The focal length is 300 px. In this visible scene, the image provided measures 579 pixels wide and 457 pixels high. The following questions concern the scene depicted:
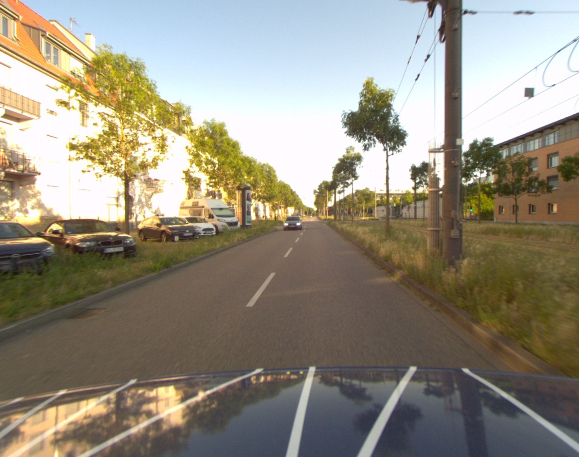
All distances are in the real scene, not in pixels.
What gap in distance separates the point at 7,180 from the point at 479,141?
109 feet

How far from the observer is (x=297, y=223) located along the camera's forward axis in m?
30.7

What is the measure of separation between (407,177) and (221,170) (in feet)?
92.3

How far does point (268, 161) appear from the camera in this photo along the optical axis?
40.1 metres

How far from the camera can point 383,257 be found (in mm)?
9248

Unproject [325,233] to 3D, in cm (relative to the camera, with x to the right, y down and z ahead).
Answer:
(337, 39, 2609)

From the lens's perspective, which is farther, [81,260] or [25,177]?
[25,177]

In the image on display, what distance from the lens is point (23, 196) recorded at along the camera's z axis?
19054 millimetres

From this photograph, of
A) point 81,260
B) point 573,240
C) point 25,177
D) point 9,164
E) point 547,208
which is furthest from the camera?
point 547,208

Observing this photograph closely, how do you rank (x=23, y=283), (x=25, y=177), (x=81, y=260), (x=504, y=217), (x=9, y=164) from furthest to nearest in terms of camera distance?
(x=504, y=217) → (x=25, y=177) → (x=9, y=164) → (x=81, y=260) → (x=23, y=283)

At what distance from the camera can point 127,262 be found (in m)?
9.91

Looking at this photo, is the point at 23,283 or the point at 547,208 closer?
the point at 23,283

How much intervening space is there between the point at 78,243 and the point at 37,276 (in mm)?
3278

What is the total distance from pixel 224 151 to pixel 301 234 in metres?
11.3

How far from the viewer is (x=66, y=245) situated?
9.12m

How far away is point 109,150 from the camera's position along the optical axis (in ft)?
46.7

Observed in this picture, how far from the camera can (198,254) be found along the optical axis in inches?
476

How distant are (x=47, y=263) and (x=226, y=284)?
3848mm

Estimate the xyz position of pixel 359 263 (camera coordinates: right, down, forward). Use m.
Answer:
(2.43, 1.19, 9.91)

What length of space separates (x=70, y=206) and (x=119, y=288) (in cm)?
1935

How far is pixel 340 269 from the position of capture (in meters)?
8.99

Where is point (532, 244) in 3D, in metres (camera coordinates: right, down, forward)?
(12.70, 0.81, 14.48)

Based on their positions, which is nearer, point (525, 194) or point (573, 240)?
point (573, 240)
